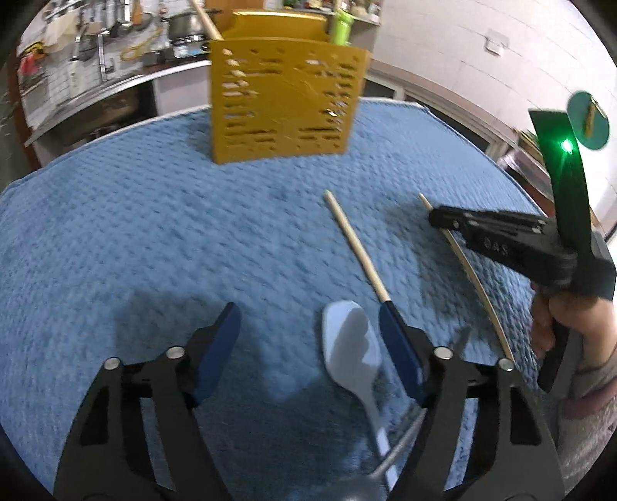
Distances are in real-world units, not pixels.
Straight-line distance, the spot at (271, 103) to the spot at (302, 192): 0.092 meters.
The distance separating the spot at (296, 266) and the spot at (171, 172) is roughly 0.165 meters.
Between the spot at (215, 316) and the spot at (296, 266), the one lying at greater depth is the spot at (296, 266).
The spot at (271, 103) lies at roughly 0.191 meters from the camera.
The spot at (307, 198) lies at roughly 0.205 meters from the camera.
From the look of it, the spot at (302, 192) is 0.210 meters from the camera.
